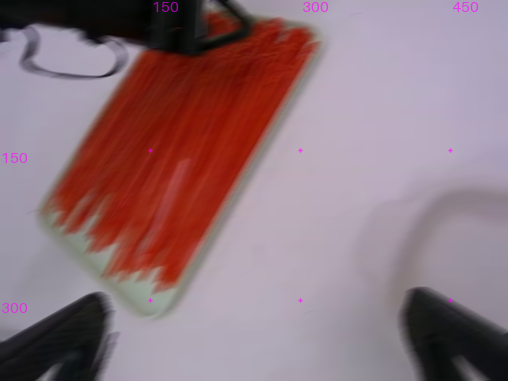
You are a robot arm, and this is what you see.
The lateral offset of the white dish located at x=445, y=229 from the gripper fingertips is 15.4 cm right.
